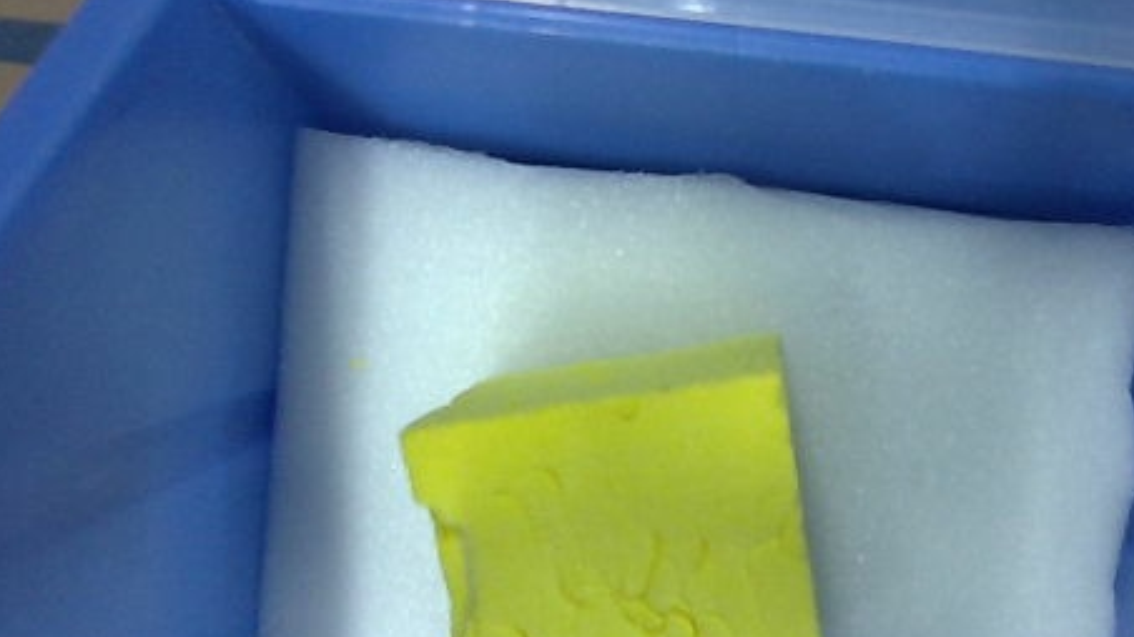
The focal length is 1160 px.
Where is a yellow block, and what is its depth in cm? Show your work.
Position in the image: (638, 573)
Opposite edges: (450, 611), (807, 554)
Size in the image = sqrt((807 - 450)**2 + (611 - 554)**2) = 362 px
Actual size ~ 5.7 cm
Distance = focal length * actual size / size in the image = 1160 * 5.7 / 362 = 18.3 cm
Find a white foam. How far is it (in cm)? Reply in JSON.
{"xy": [987, 500], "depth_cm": 22.5}
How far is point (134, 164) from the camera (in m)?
0.176
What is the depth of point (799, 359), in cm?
22.5
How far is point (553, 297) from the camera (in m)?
0.225
